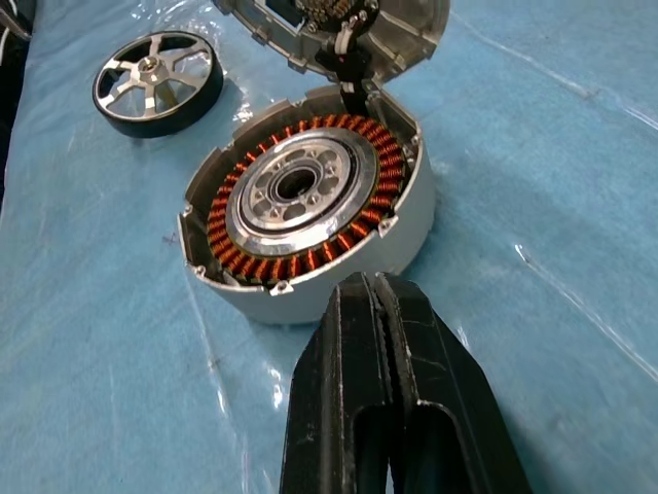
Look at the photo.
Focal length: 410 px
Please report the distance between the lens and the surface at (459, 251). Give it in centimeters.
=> 14.0cm
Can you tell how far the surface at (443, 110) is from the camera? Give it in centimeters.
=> 17.8cm
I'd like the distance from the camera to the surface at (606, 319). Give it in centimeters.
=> 11.2cm
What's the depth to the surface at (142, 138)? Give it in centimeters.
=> 26.5cm
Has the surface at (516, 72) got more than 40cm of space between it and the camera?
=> no
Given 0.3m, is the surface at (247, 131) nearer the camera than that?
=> yes
